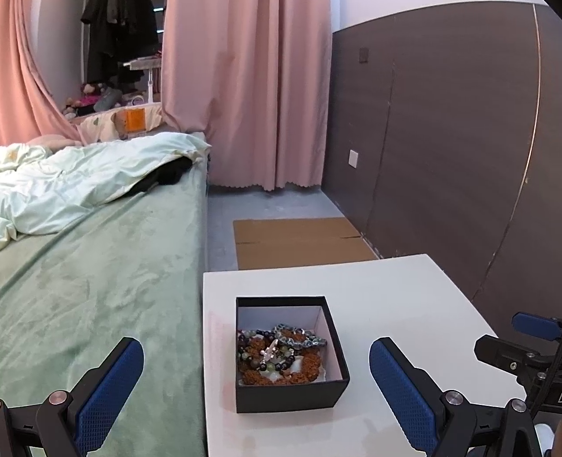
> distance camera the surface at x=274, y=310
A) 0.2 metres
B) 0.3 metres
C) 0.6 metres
B) 0.3 metres
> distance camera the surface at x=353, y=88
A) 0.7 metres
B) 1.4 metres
B) 1.4 metres
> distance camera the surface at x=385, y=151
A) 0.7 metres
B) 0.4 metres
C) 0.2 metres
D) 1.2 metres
D) 1.2 metres
